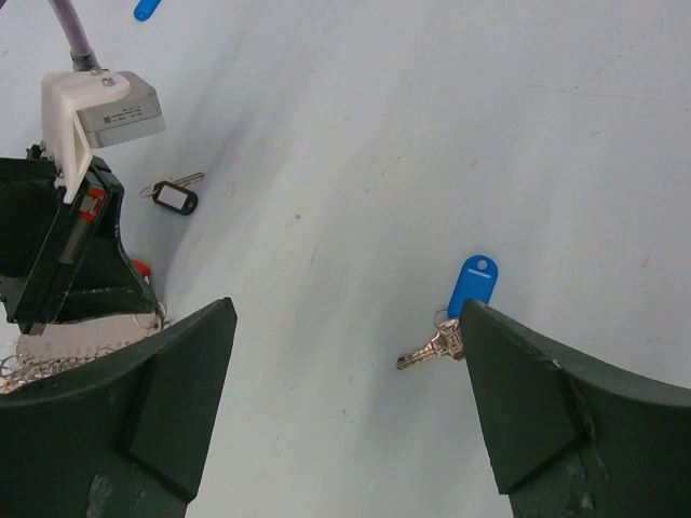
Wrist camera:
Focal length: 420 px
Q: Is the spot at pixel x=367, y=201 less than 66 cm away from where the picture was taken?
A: Yes.
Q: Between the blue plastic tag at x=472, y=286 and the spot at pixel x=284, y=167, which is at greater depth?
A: The spot at pixel x=284, y=167 is the farther one.
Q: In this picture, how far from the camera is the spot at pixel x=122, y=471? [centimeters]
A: Roughly 7.7 cm.
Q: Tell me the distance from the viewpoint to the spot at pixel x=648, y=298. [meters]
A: Maybe 0.236 m.
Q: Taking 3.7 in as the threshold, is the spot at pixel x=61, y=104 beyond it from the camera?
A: Yes.
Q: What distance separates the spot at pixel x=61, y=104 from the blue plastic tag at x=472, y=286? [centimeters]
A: They're about 24.0 cm apart.
